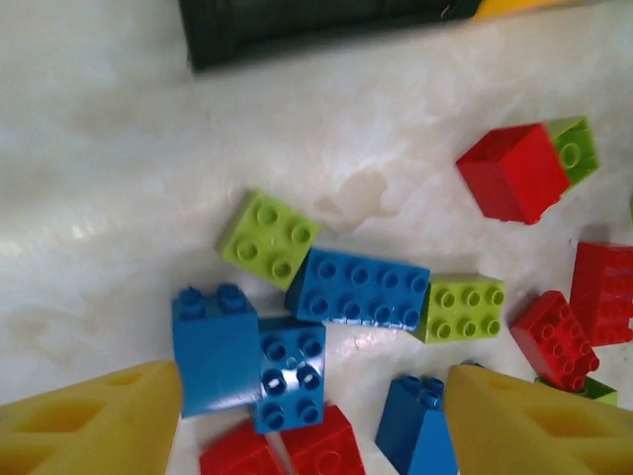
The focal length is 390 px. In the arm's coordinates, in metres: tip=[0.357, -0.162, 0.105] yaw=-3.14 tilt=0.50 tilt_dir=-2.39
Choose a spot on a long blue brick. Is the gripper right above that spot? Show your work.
Long blue brick: pixel (358, 289)
Going straight down, the gripper lands at: (254, 312)
Gap right in the image ≈ 0.050 m
Gap up in the image ≈ 0.002 m
Image right, in the arm's axes = (cos(yaw), sin(yaw)) = (cos(-3.14), sin(-3.14)) = (-1.000, -0.002)
Image up, in the arm's axes = (-sin(yaw), cos(yaw)) = (0.002, -1.000)
Move = gap right × image right + gap up × image up = 0.050 × (-1.000, -0.002) + 0.002 × (0.002, -1.000) = (-0.050, -0.002) m
New position = tip + move = (0.357, -0.162) + (-0.050, -0.002) = (0.307, -0.164) m
Length of the move = √((-0.050)² + (-0.002)²) = 0.050 m
Lined up (within 0.02 m)? 0.050 ≥ 0.02, so no
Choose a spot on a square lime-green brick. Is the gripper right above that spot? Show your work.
Square lime-green brick: pixel (267, 237)
Going straight down, the gripper lands at: (254, 312)
Gap right in the image ≈ 0.007 m
Gap up in the image ≈ 0.027 m
Image right, in the arm's axes = (cos(yaw), sin(yaw)) = (cos(-3.14), sin(-3.14)) = (-1.000, -0.002)
Image up, in the arm's axes = (-sin(yaw), cos(yaw)) = (0.002, -1.000)
Move = gap right × image right + gap up × image up = 0.007 × (-1.000, -0.002) + 0.027 × (0.002, -1.000) = (-0.007, -0.027) m
New position = tip + move = (0.357, -0.162) + (-0.007, -0.027) = (0.350, -0.189) m
Length of the move = √((-0.007)² + (-0.027)²) = 0.028 m
Lined up (within 0.02 m)? 0.028 ≥ 0.02, so no
